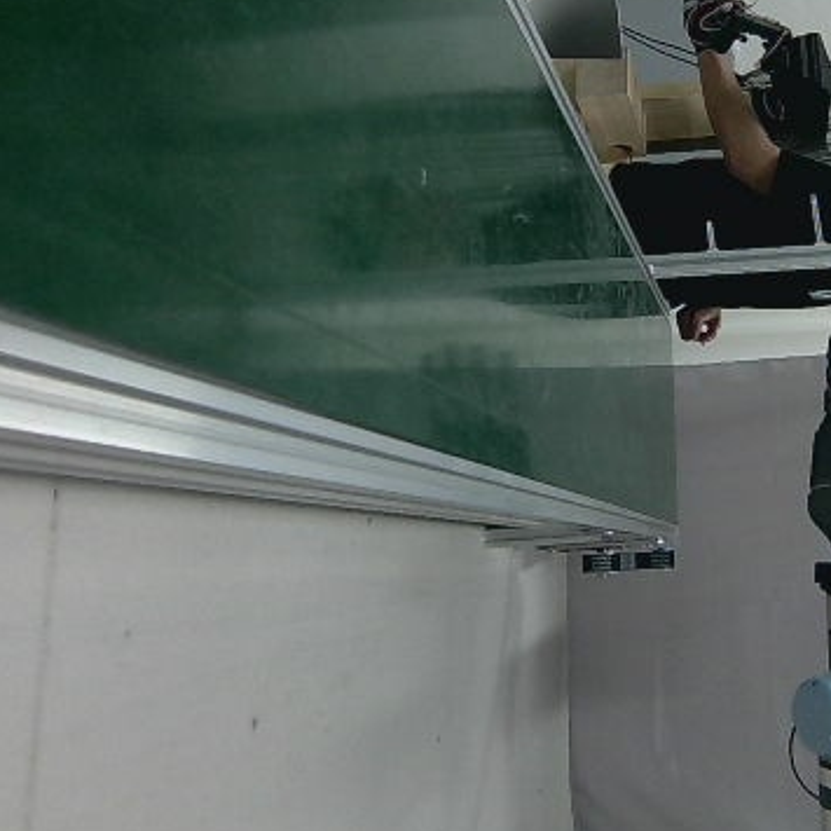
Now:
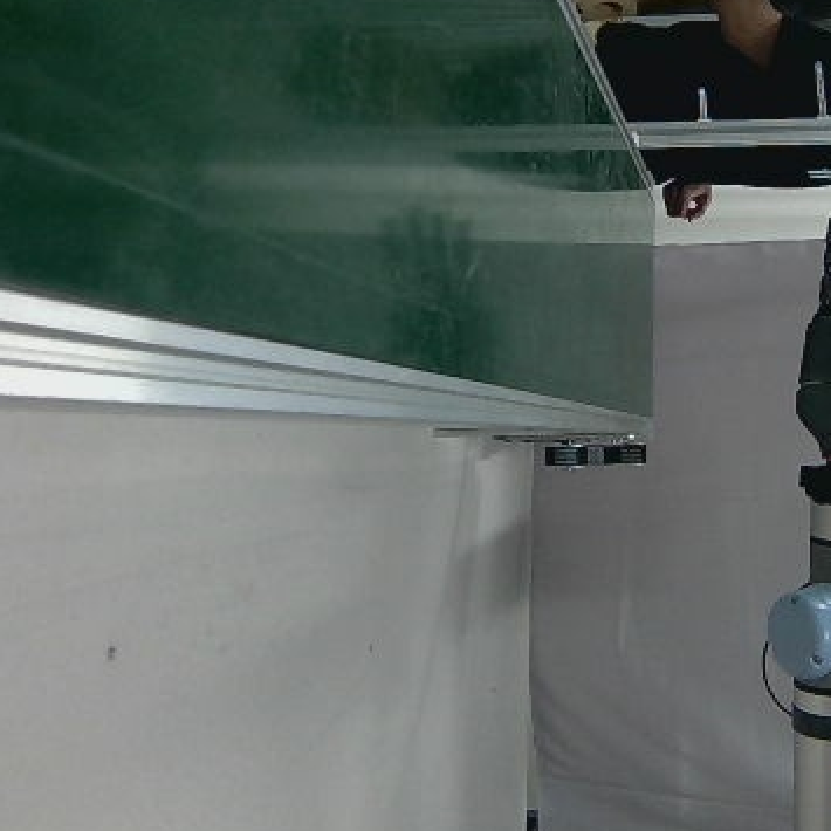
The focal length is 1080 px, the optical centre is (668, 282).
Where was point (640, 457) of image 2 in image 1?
[668, 563]
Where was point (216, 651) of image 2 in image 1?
[324, 730]
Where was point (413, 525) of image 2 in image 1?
[469, 628]
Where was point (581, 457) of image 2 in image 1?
[615, 563]
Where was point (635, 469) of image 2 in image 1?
[663, 575]
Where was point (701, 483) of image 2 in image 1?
[724, 587]
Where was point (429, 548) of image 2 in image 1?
[482, 650]
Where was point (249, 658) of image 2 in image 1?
[347, 738]
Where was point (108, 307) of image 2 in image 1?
[379, 435]
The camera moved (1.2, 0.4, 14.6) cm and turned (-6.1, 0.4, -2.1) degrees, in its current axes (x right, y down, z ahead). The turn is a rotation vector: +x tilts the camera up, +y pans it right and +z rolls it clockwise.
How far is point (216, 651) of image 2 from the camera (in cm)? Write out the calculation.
Match in image 1: (324, 730)
Lens distortion: small
Without the rotation = (324, 730) rotated by (6.1, -0.4, 2.1) degrees = (315, 589)
Parallax in x = 315 - 216 = 99 px
Pixels from centre = 315 - 668 = -353 px
Depth = (focal length · move right - pixels from centre · move ahead) / parallax = (1080 · 1.2 - (-353) · 14.6) / 99 = (1296 - (-5153.8)) / 99 = 6449.8 / 99 = 65.1 cm
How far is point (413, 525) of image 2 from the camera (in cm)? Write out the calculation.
Match in image 1: (469, 628)
Lens distortion: small
Without the rotation = (469, 628) rotated by (6.1, -0.4, 2.1) degrees = (457, 498)
Parallax in x = 457 - 413 = 44 px
Pixels from centre = 457 - 668 = -211 px
Depth = (focal length · move right - pixels from centre · move ahead) / parallax = (1080 · 1.2 - (-211) · 14.6) / 44 = (1296 - (-3080.6)) / 44 = 4376.6 / 44 = 99.5 cm
